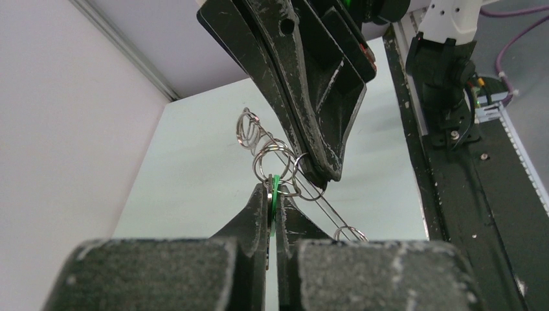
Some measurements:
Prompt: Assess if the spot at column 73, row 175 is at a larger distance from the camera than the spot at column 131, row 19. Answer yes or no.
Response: no

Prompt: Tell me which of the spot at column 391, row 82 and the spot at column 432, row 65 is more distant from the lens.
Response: spot at column 391, row 82

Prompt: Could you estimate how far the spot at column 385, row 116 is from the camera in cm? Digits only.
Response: 56

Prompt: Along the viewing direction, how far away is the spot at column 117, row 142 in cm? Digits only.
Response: 77

